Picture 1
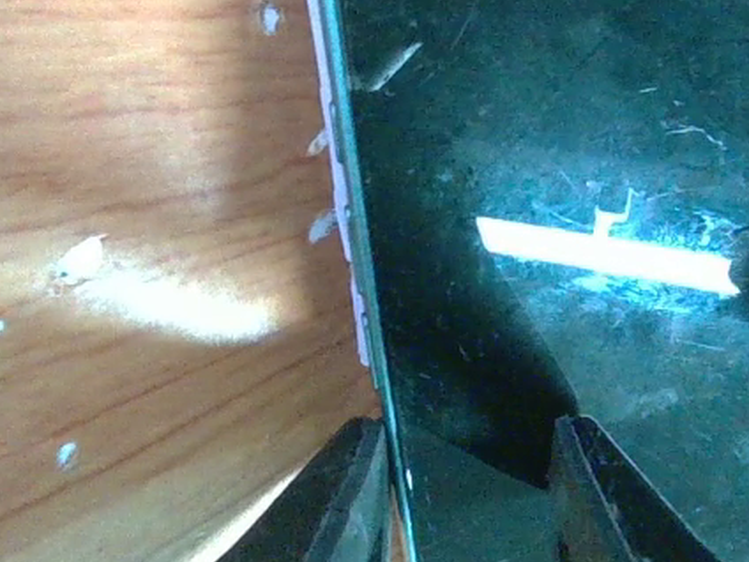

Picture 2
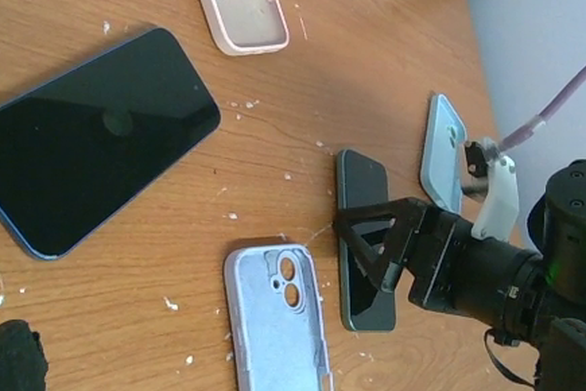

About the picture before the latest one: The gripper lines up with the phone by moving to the right.
